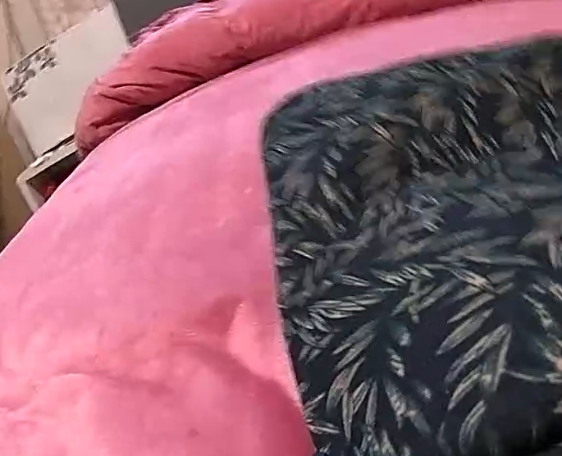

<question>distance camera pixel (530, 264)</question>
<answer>~111mm.</answer>
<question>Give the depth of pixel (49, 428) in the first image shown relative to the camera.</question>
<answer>~206mm.</answer>
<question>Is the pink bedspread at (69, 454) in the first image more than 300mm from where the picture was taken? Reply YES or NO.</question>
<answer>NO.</answer>
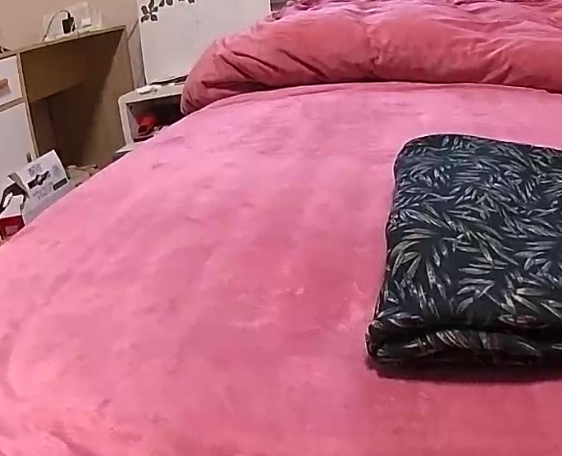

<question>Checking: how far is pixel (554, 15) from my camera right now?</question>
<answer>~1222mm.</answer>
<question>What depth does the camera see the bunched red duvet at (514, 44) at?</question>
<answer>~945mm.</answer>
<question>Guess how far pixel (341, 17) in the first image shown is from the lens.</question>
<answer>~1037mm.</answer>
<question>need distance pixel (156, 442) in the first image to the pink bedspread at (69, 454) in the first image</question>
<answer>~48mm.</answer>
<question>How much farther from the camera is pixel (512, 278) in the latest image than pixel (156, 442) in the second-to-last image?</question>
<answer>42mm.</answer>
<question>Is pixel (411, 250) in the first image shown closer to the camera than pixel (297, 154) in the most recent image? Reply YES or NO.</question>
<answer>YES.</answer>
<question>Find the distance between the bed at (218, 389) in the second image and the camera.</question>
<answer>~226mm.</answer>
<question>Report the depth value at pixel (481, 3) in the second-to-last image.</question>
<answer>~986mm.</answer>
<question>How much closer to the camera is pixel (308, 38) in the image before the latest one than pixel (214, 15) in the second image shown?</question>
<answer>729mm.</answer>
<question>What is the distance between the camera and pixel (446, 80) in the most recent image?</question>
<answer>~961mm.</answer>
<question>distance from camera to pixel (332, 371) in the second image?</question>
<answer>~227mm.</answer>
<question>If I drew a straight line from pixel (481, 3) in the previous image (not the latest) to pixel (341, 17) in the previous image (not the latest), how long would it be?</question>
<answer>~303mm.</answer>
